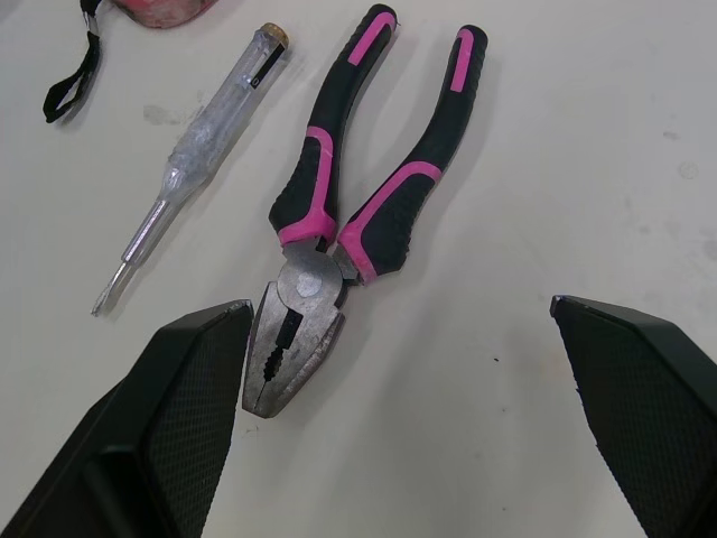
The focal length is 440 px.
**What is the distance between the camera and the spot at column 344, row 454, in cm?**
14.1 cm

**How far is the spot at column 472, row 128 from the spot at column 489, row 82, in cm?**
2.2 cm

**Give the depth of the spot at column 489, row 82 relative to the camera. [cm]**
17.3 cm

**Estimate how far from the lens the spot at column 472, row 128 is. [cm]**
16.9 cm

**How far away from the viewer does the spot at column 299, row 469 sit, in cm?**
14.1 cm

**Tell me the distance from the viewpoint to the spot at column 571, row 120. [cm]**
16.5 cm

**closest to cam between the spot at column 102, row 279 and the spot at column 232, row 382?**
The spot at column 232, row 382

